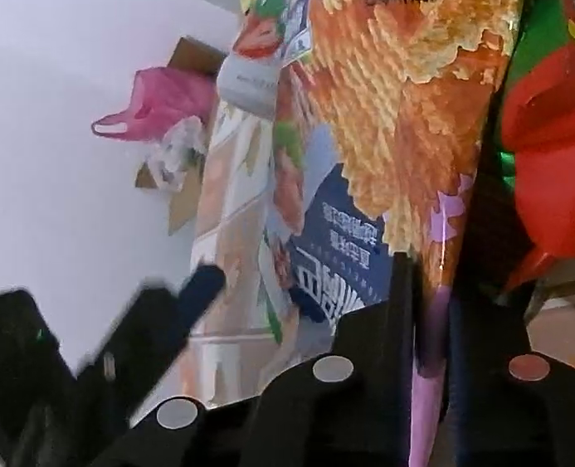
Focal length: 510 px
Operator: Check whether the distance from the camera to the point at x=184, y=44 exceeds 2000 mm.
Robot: no
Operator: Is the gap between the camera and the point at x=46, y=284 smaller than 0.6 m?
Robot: no
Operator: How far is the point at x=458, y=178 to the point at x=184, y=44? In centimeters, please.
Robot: I get 127.6 cm.
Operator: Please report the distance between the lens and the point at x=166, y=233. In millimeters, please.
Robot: 1442 mm from the camera.
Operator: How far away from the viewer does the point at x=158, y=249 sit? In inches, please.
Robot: 56.5 in, roughly.
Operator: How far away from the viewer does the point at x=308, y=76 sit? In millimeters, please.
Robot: Somewhere near 147 mm.
